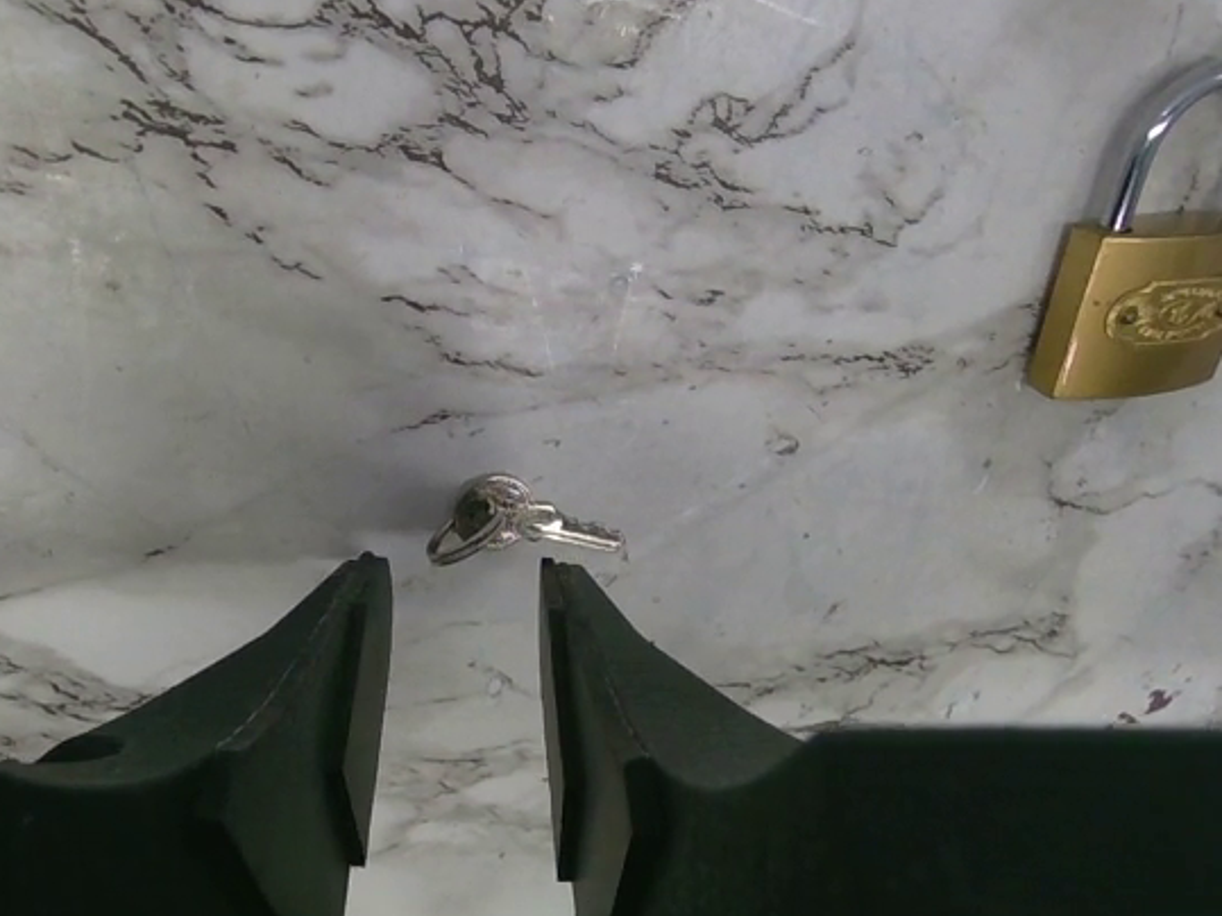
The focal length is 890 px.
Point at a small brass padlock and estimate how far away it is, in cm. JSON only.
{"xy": [1134, 311], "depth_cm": 15.6}
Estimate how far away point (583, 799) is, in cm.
10.3
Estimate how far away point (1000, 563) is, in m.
0.20
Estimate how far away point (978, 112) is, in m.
0.14
